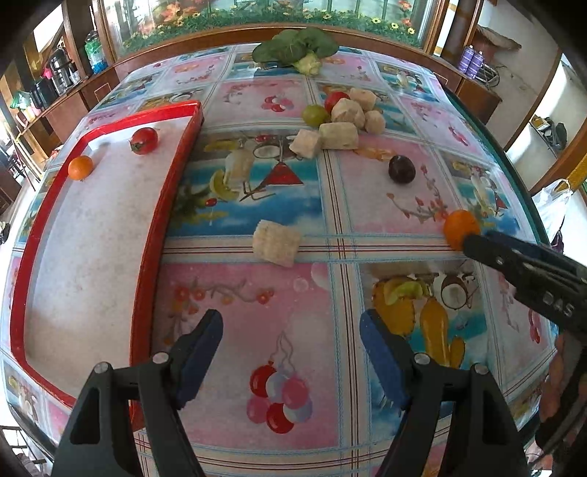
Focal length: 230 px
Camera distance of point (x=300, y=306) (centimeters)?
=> about 13.9 cm
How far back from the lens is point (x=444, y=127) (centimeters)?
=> about 25.5 cm
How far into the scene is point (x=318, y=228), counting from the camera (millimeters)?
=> about 163 mm
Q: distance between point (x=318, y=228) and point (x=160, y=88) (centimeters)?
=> about 38.8 cm
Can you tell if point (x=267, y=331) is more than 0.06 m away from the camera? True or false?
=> true
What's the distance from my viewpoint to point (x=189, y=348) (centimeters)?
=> about 7.6 cm
